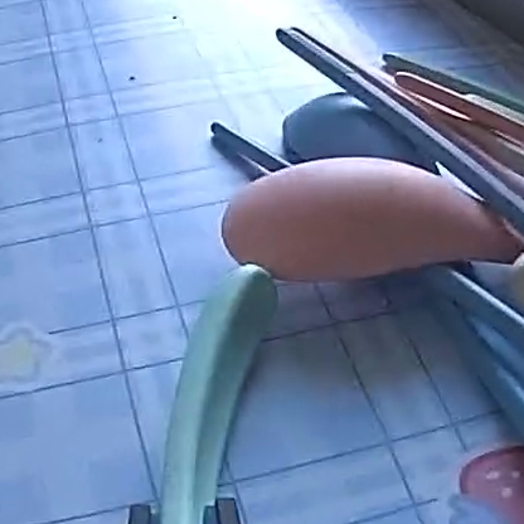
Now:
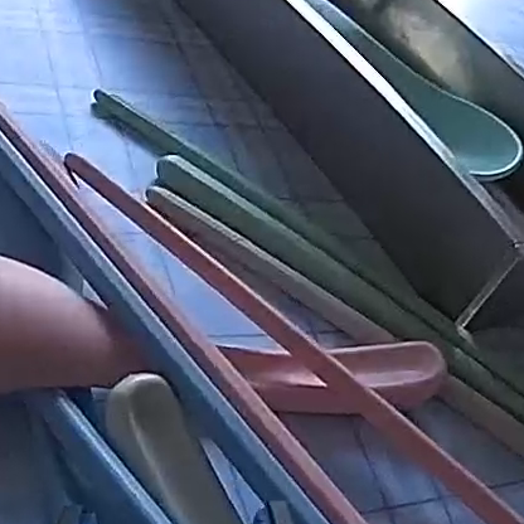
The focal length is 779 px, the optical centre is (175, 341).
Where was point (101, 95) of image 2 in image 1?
[389, 57]
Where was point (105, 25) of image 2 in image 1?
[359, 0]
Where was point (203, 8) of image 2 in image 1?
out of view
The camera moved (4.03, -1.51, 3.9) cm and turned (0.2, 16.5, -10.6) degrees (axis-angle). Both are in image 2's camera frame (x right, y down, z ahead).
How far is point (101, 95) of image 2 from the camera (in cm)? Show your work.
Same point in image 1: (389, 57)
Lens distortion: too large to triangulate
Depth: about 23.1 cm
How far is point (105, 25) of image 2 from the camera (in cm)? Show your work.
Same point in image 1: (359, 0)
Lens distortion: too large to triangulate
Depth: about 26.7 cm
